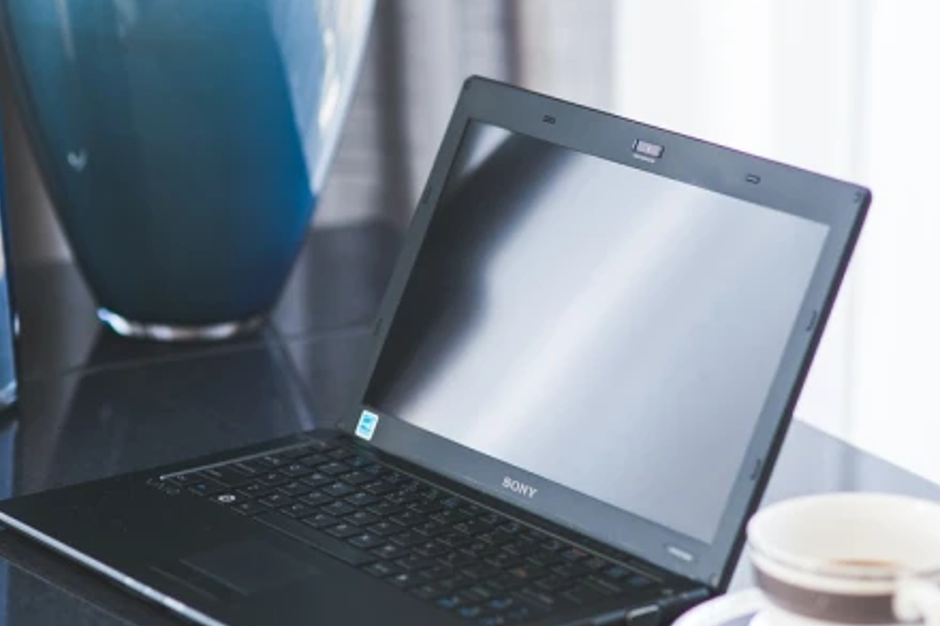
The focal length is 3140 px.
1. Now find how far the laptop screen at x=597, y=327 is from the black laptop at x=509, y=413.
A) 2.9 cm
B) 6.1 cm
B
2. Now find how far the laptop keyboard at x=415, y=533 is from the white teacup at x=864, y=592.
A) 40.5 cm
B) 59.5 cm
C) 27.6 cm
C
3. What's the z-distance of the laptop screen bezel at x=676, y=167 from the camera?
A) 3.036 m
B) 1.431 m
B
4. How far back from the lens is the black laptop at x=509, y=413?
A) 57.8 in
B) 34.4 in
A
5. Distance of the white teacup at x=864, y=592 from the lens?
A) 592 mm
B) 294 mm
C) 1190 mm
C
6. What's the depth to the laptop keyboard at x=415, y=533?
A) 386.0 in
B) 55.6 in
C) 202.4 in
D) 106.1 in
B
